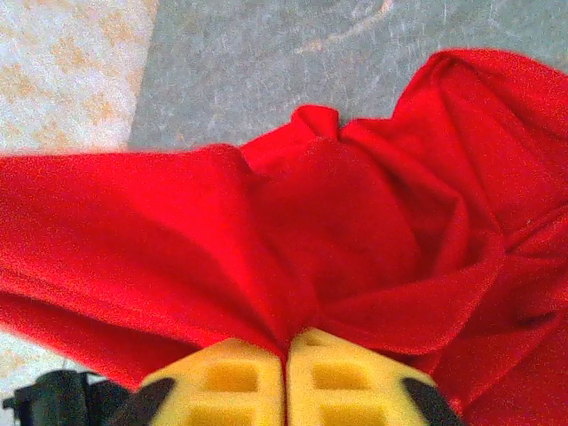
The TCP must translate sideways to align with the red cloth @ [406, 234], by 7 cm right.
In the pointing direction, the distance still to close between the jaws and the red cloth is 10 cm.
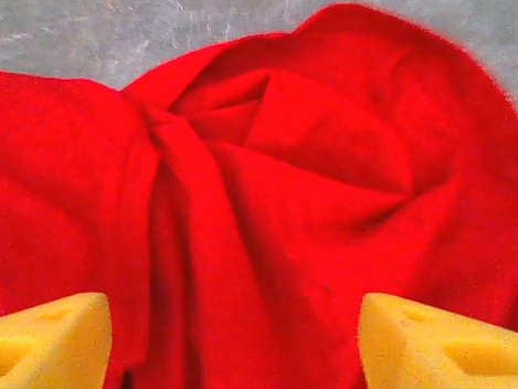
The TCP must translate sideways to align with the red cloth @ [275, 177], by 2 cm right.
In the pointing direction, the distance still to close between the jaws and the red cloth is 10 cm.
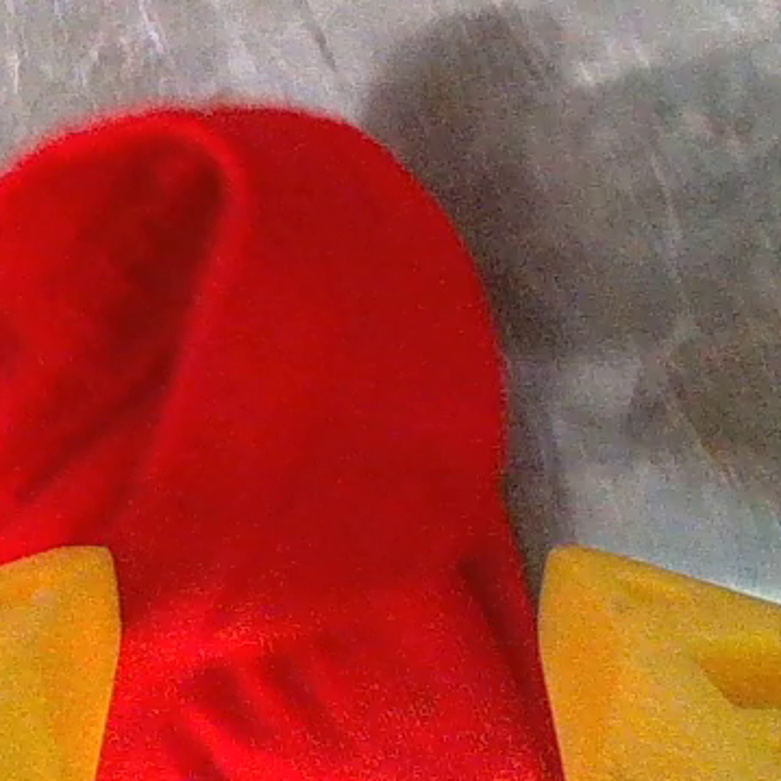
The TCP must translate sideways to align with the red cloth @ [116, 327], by 3 cm left.
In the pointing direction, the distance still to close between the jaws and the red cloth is 4 cm.
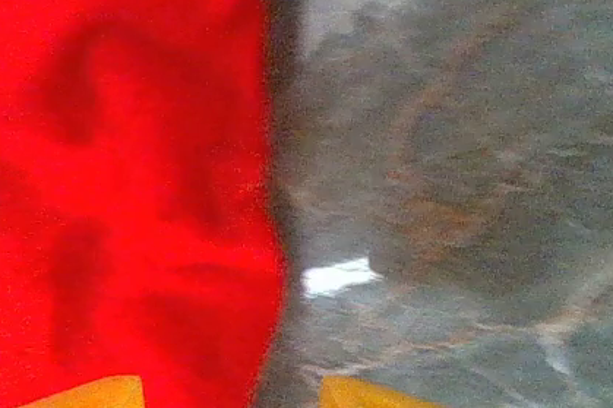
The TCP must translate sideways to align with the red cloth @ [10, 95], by 4 cm left.
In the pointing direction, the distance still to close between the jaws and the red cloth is 4 cm.
